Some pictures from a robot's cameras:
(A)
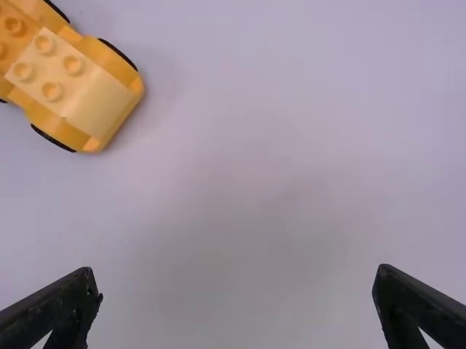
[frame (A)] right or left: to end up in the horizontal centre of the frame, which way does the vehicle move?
right

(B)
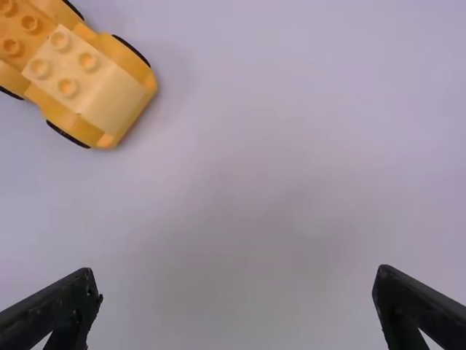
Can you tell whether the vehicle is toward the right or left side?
left

